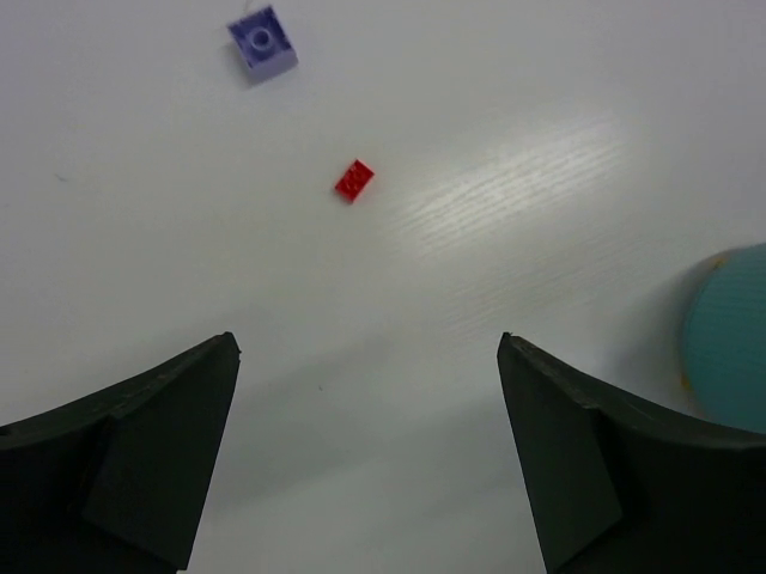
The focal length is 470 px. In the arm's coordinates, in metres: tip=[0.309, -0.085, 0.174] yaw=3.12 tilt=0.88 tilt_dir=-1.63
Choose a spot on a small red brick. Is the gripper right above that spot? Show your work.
Small red brick: pixel (354, 179)
Spot straight below the gripper: (366, 316)
Error right in the picture ≈ -0.007 m
Error up in the picture ≈ 0.090 m
Picture right, in the arm's axes = (cos(yaw), sin(yaw)) = (cos(3.12), sin(3.12)) = (-1.000, 0.022)
Picture up, in the arm's axes = (-sin(yaw), cos(yaw)) = (-0.022, -1.000)
Move = error right * picture right + error up * picture up = -0.007 * (-1.000, 0.022) + 0.090 * (-0.022, -1.000) = (0.005, -0.090) m
New position = tip + move = (0.309, -0.085) + (0.005, -0.090) = (0.314, -0.175) m
Distance to move = sqrt(0.005^2 + (-0.090)^2) = 0.090 m
Lined up (within 0.02 m)? 0.090 >= 0.02, so no
